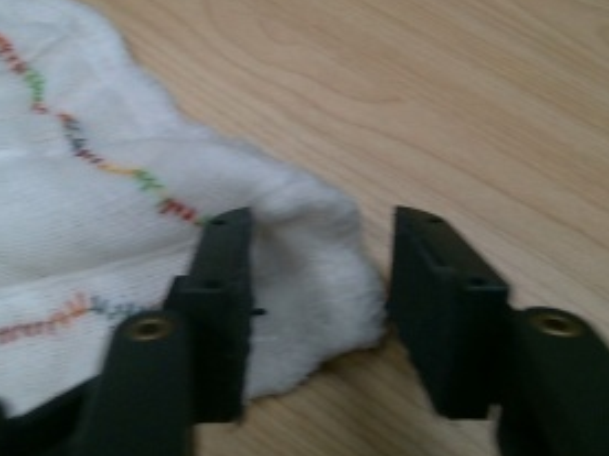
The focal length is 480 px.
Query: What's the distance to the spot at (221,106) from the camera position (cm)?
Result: 13.5 cm
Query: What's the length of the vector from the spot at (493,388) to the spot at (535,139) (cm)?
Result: 8.3 cm
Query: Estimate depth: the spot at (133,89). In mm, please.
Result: 121 mm
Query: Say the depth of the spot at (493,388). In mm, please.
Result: 72 mm
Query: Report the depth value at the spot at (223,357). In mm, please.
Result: 68 mm
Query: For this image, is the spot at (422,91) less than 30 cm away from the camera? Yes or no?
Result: yes
